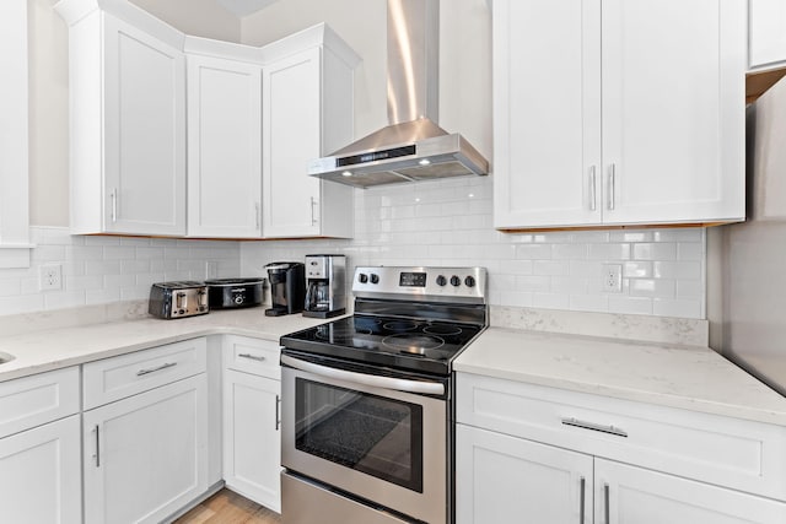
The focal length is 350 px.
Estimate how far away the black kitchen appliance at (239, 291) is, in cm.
234.8
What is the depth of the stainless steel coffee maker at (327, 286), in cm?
210.4
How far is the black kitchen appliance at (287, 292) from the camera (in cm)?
216.4
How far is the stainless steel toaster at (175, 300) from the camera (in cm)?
205.3
